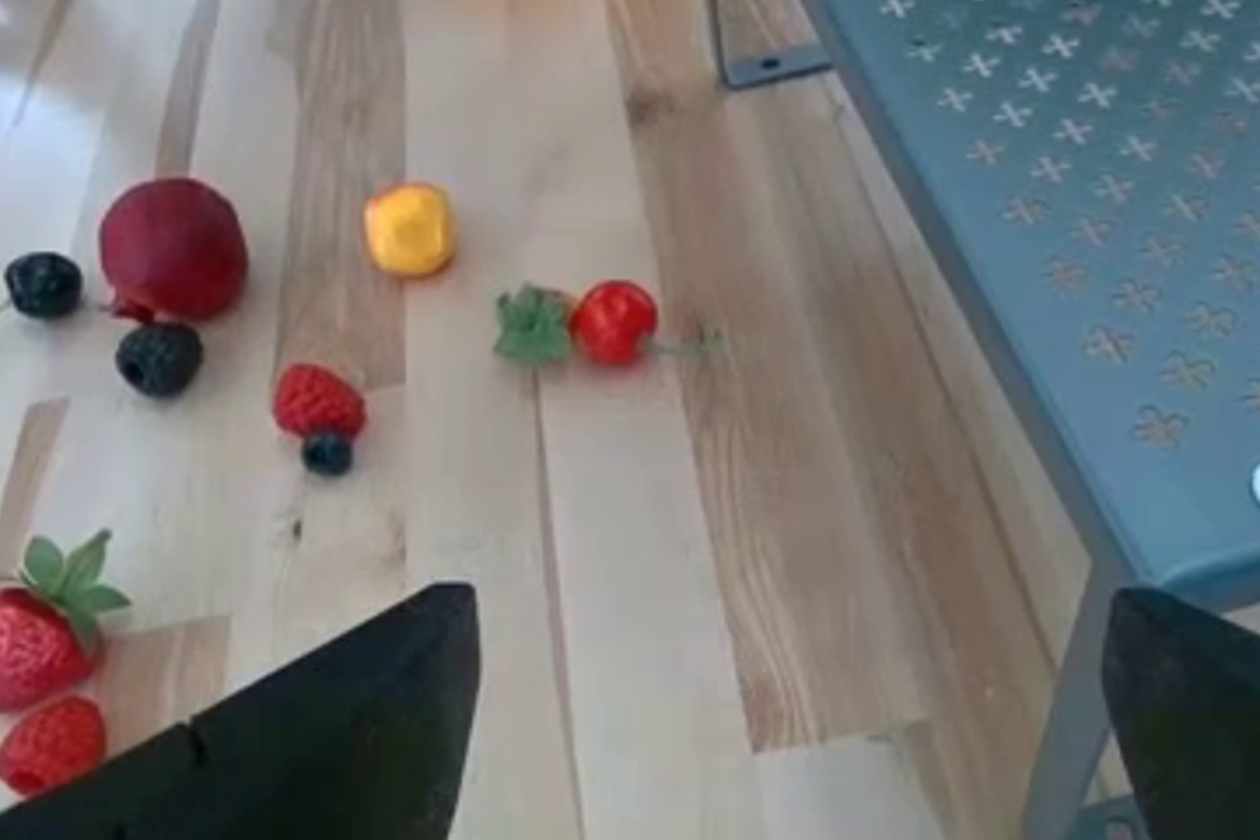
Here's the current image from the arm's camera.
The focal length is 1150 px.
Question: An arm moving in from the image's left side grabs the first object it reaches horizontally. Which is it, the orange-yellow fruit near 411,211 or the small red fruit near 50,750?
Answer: the small red fruit

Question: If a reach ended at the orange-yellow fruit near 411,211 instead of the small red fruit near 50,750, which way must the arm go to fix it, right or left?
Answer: left

